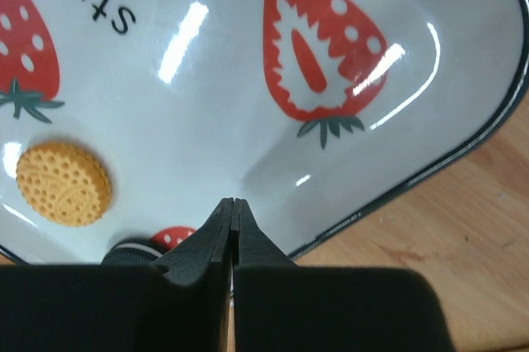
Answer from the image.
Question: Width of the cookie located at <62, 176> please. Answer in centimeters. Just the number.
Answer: 4.8

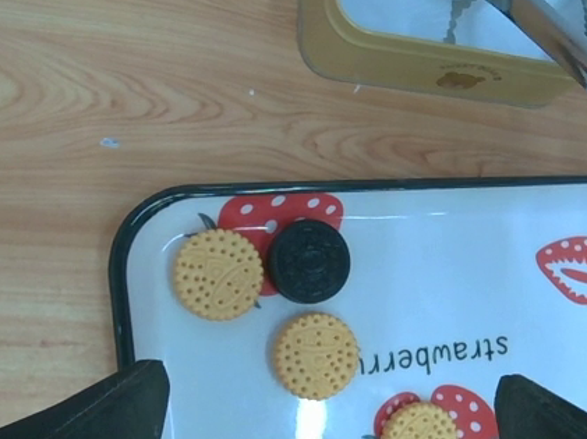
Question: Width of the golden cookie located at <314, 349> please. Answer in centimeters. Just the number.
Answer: 4.7

